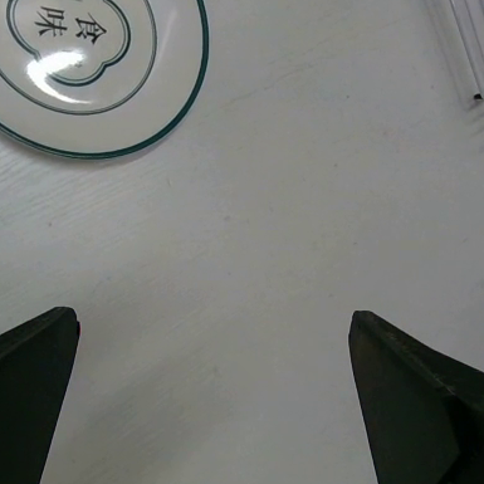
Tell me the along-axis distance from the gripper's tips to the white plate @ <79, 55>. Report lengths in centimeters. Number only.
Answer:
23.8
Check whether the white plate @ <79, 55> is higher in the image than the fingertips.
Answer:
yes
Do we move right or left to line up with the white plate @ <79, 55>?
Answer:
left
